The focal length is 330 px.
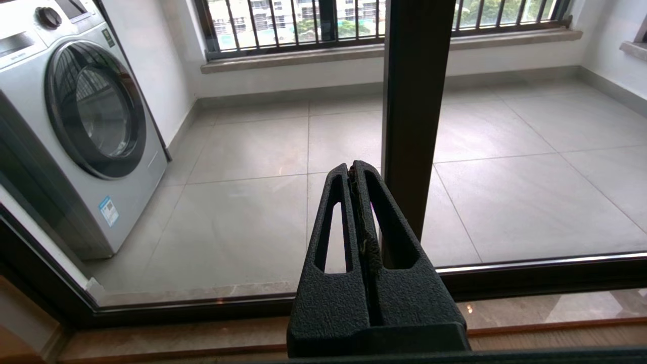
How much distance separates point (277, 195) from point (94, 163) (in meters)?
0.675

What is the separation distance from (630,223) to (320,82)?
161.1 centimetres

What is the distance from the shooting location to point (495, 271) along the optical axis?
940mm

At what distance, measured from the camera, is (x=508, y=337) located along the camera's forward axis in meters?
0.921

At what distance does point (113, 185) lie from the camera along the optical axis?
1.164 m

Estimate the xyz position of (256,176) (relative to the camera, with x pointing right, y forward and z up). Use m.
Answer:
(-0.320, 1.522, 0.028)

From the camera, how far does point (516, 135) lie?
1584 mm

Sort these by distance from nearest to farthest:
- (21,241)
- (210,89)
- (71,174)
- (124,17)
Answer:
(21,241) < (71,174) < (124,17) < (210,89)

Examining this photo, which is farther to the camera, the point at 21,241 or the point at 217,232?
the point at 217,232

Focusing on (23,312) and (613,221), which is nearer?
(23,312)

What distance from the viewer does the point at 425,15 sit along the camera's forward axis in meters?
0.480

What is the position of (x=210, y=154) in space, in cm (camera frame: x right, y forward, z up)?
(-58.6, 166.7, 14.5)

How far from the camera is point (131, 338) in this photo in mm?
951

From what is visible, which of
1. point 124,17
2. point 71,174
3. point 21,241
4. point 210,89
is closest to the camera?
point 21,241

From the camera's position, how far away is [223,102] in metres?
2.035

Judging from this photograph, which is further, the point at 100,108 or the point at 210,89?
the point at 210,89

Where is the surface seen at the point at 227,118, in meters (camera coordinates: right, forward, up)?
(-0.574, 1.923, 0.383)

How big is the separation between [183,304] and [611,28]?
2526mm

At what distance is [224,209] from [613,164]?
1.696 meters

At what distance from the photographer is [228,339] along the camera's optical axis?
94.2cm

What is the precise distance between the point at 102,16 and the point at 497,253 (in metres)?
1.682

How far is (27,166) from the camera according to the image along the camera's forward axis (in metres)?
0.926

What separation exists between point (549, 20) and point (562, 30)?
9.8cm
